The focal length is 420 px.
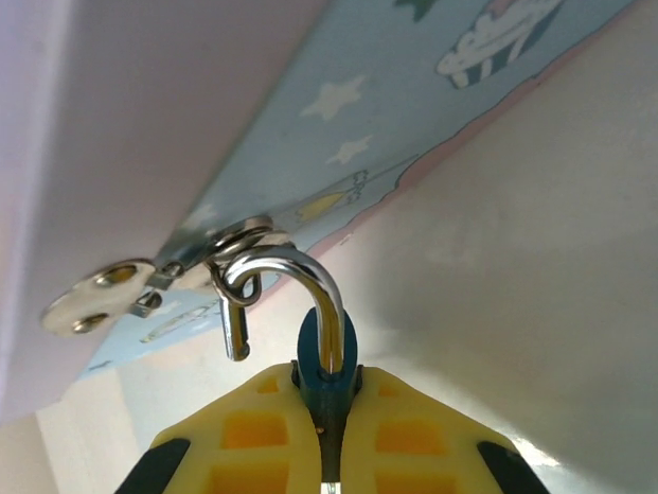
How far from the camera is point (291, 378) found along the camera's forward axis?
86 mm

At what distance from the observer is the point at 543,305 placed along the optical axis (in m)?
0.079

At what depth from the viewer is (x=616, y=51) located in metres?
0.064

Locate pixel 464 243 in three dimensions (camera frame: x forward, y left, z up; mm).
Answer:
(88, -28, 1)

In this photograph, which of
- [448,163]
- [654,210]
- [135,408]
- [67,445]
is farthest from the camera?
[67,445]

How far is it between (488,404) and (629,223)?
0.155ft

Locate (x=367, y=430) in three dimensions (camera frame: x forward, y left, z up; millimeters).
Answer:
(67, -6, -30)

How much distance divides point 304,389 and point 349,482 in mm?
22

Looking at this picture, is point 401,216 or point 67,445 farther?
point 67,445

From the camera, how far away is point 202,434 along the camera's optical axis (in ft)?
0.215

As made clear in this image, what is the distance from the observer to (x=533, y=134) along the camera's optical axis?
7.4cm

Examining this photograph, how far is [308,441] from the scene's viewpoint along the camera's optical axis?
0.064 meters

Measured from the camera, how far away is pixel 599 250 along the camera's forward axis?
0.071 metres

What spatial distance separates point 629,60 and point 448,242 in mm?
43

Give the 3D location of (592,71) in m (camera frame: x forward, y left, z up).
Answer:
(0.067, -0.043, 0.028)

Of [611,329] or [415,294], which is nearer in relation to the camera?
[611,329]

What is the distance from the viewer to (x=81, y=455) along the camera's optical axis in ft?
1.282

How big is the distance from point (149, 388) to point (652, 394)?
0.229 metres

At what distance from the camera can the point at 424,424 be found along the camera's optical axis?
0.070 meters

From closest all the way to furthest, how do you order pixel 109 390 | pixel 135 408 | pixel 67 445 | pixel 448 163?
pixel 448 163
pixel 135 408
pixel 109 390
pixel 67 445

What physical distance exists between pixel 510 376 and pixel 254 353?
92 millimetres

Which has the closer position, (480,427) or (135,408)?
(480,427)

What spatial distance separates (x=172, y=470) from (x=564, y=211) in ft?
0.246
